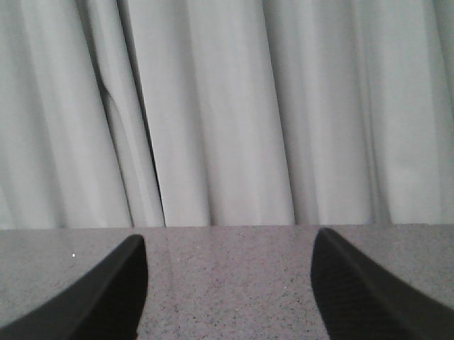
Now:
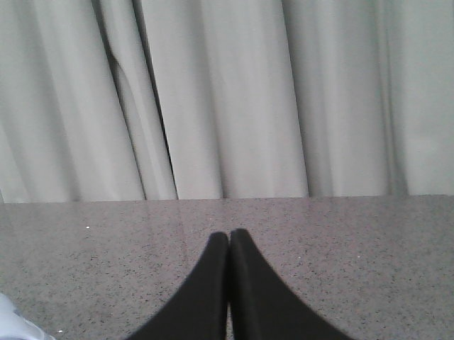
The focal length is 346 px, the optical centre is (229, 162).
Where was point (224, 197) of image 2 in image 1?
[212, 225]
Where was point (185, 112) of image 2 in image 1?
[174, 141]
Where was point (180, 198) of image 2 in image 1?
[168, 225]
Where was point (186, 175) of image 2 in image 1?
[174, 202]
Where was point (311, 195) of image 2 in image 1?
[297, 223]
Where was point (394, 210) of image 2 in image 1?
[377, 238]
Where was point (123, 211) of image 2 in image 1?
[109, 238]
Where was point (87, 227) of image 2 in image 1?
[73, 254]
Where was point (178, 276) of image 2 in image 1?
[164, 307]
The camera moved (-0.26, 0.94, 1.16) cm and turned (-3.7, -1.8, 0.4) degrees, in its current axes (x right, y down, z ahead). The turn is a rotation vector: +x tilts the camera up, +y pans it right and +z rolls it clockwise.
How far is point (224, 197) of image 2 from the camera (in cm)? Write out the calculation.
Match in image 1: (212, 225)
Lens distortion: small
Corrected for the turn = (212, 225) rotated by (3.7, 1.8, -0.4) degrees = (223, 202)
Disparity in y = 202 - 197 = 5 px, too small to triangulate
Depth ≈ 70.1 cm
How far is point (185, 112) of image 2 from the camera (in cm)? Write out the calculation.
Match in image 1: (174, 141)
Lens distortion: small
Corrected for the turn = (174, 141) rotated by (3.7, 1.8, -0.4) degrees = (185, 119)
Disparity in y = 119 - 112 = 7 px, too small to triangulate
Depth ≈ 65.3 cm
